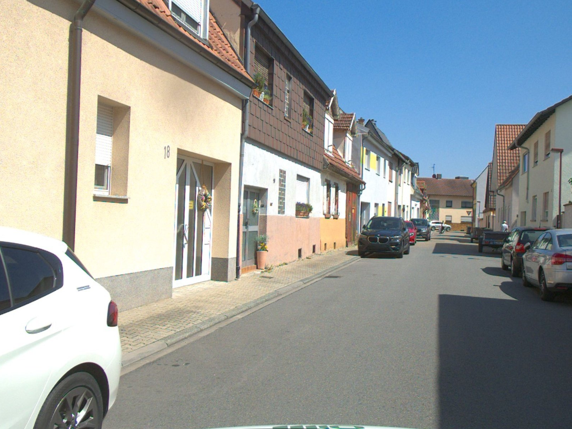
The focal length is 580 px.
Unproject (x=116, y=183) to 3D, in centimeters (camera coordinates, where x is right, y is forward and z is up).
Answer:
(-252, 854, 44)

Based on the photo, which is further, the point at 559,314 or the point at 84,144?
the point at 559,314

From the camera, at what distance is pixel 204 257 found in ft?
40.0

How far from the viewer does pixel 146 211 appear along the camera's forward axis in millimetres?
9040

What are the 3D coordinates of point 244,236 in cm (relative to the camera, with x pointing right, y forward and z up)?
(-104, 1446, -52)

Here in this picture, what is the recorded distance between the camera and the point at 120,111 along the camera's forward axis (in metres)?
8.53

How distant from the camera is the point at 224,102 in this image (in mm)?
11964

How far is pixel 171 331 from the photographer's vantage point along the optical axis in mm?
7692

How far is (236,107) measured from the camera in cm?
1261

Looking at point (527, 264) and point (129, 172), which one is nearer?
point (129, 172)

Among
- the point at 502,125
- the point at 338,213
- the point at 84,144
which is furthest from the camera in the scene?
the point at 502,125

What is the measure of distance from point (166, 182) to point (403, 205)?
45.1 metres

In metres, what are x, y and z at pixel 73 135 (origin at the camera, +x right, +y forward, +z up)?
(-2.58, 7.00, 0.91)

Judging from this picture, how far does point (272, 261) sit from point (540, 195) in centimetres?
1874

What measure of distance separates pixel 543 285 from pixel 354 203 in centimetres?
1862

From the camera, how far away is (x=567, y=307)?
10975mm

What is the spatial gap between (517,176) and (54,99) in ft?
129

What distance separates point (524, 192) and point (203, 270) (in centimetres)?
2797

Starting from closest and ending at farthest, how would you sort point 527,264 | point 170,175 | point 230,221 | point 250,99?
point 170,175
point 230,221
point 250,99
point 527,264

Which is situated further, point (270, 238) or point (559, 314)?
point (270, 238)

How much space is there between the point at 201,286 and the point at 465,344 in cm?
591

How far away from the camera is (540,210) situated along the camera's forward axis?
29076mm

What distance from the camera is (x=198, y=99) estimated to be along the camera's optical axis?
10723mm
